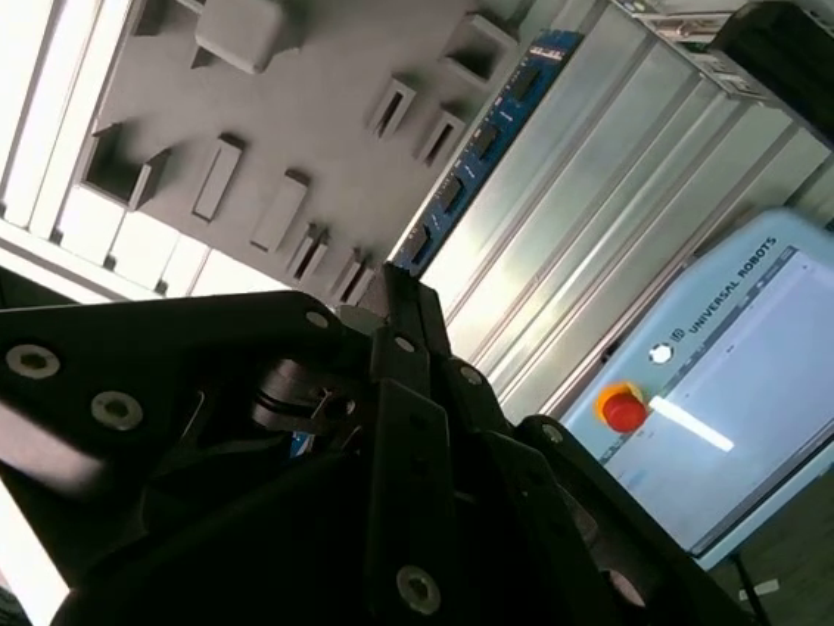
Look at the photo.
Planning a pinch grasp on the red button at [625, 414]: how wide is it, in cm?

It measures about 3.0 cm.

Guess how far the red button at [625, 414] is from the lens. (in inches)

Around 16.8 in.

